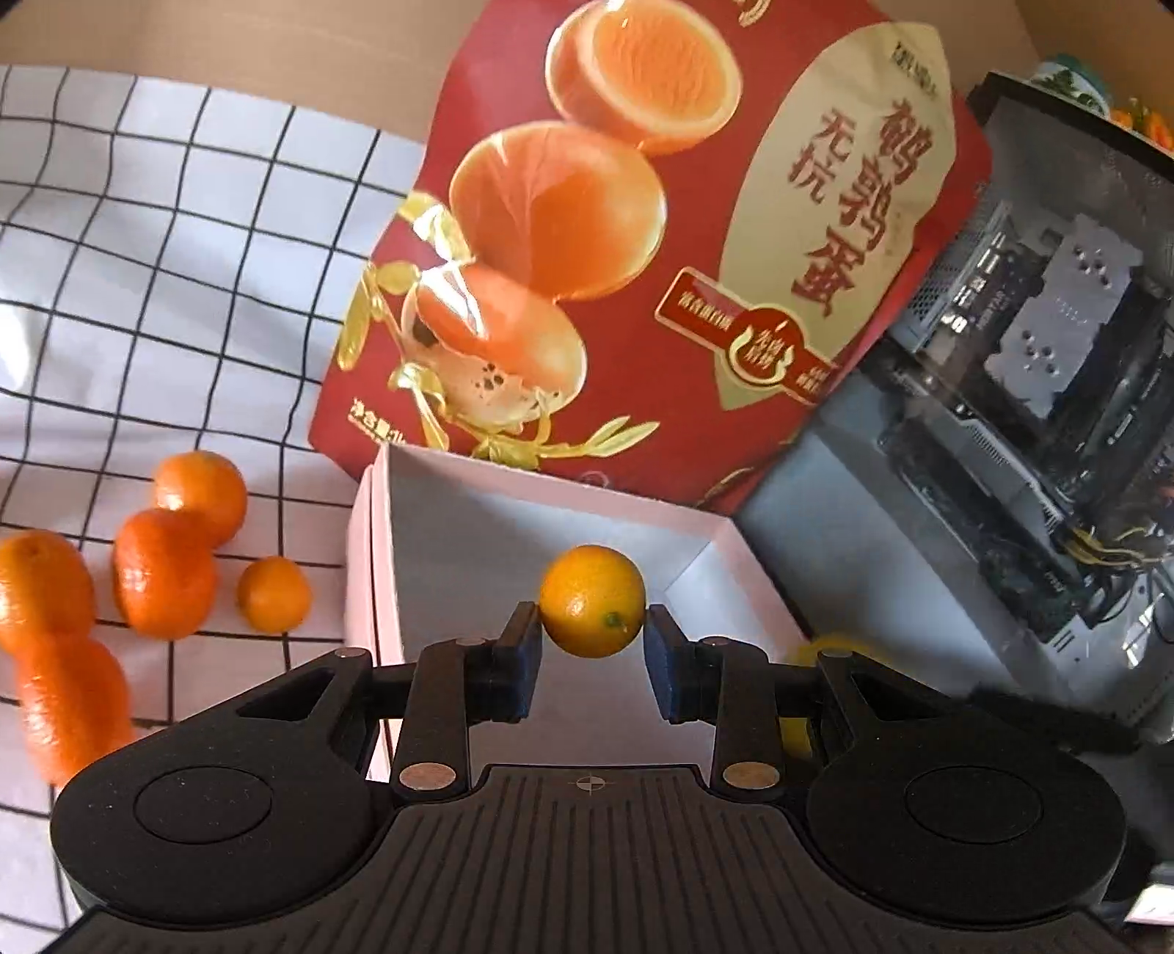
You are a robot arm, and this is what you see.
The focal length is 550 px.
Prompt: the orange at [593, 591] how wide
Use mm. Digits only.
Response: 26

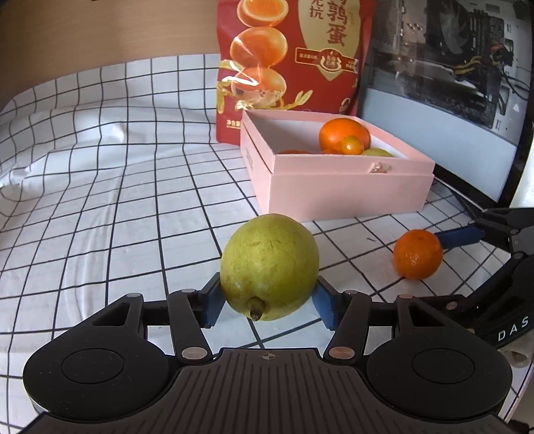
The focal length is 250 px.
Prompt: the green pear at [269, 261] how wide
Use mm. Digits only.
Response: 48

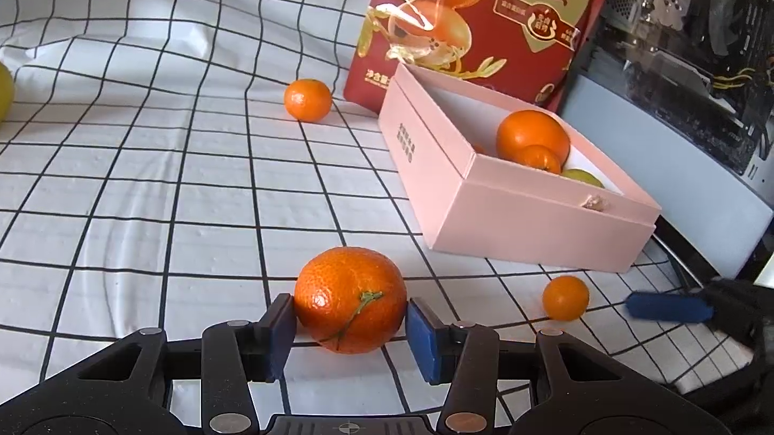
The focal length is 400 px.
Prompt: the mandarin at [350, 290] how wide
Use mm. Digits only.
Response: 40

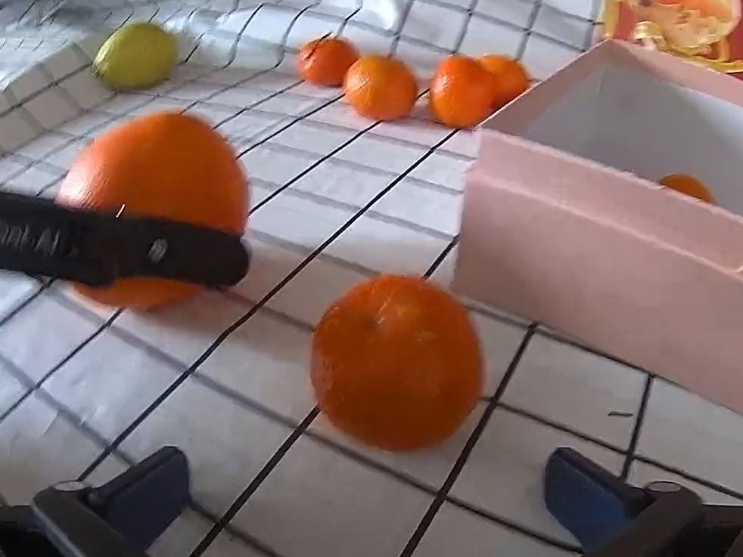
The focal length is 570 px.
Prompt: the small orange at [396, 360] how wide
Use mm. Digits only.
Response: 45

